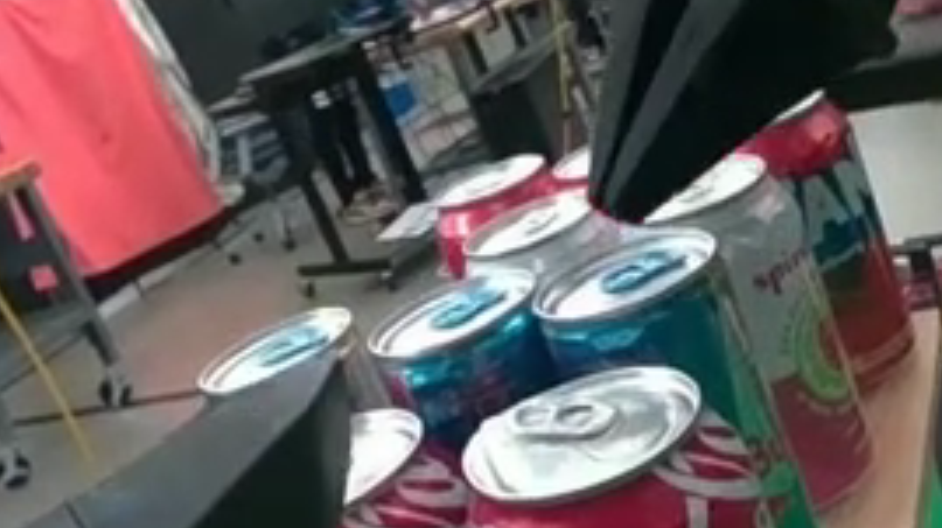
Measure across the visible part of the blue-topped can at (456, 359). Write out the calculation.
Physical size ≈ 4.4 cm
Edge pixels: (401, 400), (531, 305)
Apparent size = √((531 - 401)² + (400 - 305)²) = 161 px
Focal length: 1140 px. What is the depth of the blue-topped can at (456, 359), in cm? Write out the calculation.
Depth = focal length · physical size / apparent size = 1140 · 4.4 / 161 = 31.2 cm
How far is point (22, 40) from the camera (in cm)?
479.5
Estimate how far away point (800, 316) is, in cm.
38.2
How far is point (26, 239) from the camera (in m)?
4.118
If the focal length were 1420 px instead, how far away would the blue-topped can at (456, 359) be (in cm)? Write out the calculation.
Depth = focal length · physical size / apparent size = 1420 · 4.4 / 161 = 38.8 cm
